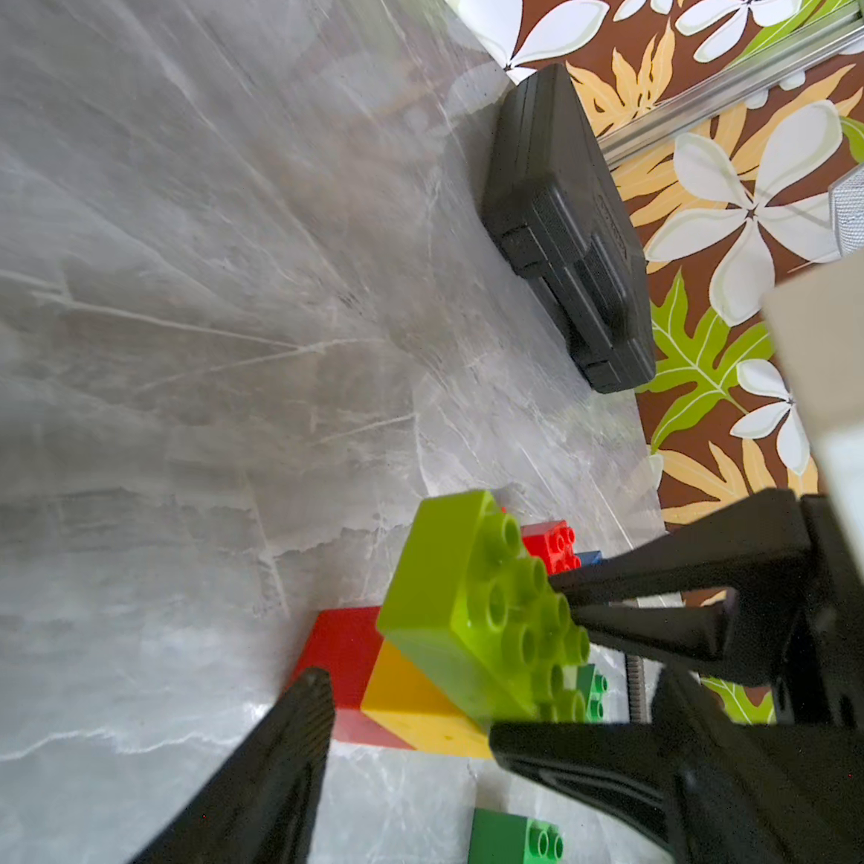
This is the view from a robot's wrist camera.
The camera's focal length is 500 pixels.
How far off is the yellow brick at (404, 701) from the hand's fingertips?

The gap is 2.1 in.

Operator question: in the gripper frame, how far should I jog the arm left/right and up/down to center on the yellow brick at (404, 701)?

Shift 1.0 in to the left and 1.6 in down.

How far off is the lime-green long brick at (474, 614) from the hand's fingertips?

The gap is 0.6 in.

